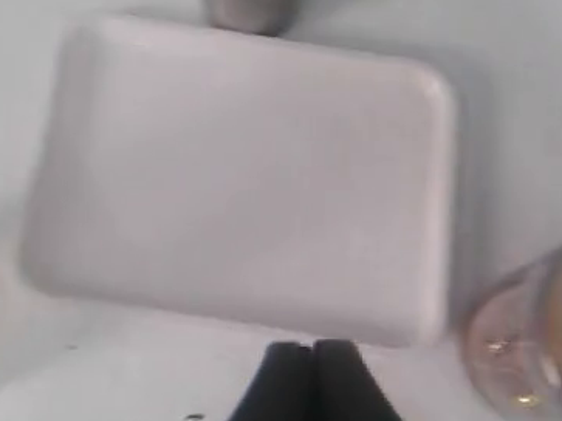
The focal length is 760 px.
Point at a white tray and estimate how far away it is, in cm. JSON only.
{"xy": [240, 177], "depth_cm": 45.1}
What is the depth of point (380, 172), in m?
0.454
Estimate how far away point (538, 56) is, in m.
0.481
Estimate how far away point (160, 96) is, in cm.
46.2
